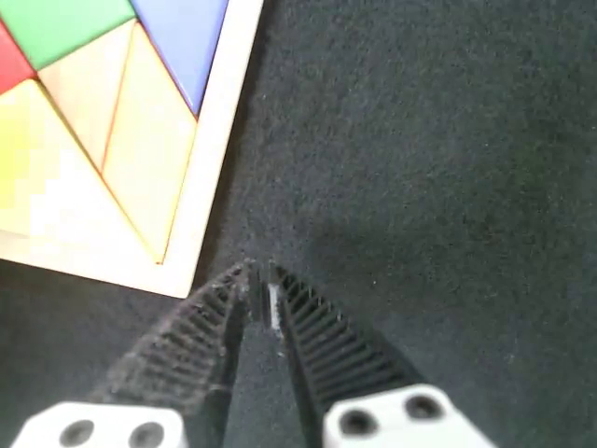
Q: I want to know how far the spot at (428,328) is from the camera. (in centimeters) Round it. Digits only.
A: 16
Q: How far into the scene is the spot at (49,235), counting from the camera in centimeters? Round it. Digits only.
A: 14
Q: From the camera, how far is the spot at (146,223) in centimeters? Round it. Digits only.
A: 15
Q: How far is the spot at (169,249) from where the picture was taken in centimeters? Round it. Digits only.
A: 15
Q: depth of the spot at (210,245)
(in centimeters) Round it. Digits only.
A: 15
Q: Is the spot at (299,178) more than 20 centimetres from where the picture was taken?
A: No.
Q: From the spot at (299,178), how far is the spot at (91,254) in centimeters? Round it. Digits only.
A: 8
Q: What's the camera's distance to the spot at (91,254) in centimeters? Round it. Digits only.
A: 15
